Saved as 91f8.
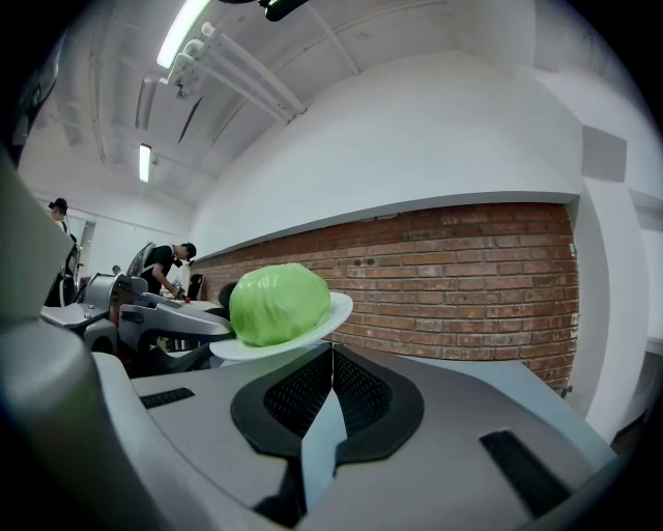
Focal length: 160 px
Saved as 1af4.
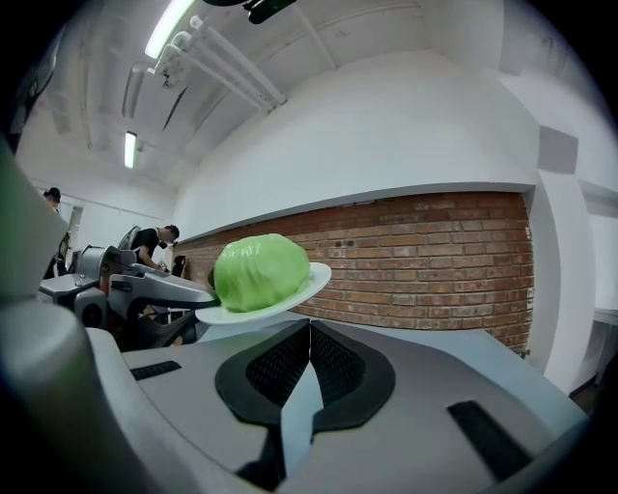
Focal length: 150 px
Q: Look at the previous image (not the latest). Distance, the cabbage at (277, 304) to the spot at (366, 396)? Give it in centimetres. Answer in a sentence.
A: The spot at (366, 396) lies at a distance from the cabbage at (277, 304) of about 8.6 cm.
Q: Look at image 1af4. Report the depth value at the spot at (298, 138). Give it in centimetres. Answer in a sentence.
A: From where the picture was taken, the spot at (298, 138) is about 90.8 cm away.
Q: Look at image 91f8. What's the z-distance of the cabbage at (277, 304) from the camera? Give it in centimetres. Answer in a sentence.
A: The cabbage at (277, 304) sits 11.5 cm from the camera.
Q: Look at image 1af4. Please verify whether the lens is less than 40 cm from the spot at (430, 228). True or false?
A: false
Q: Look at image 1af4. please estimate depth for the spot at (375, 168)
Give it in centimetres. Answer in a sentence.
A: The depth of the spot at (375, 168) is 61.8 cm.
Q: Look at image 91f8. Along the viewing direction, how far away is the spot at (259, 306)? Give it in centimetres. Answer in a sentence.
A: The spot at (259, 306) has a depth from the camera of 11.4 cm.
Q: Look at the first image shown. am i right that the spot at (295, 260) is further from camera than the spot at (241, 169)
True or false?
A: false
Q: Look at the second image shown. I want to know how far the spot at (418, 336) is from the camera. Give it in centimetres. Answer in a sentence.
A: The range from the camera to the spot at (418, 336) is 48.1 cm.
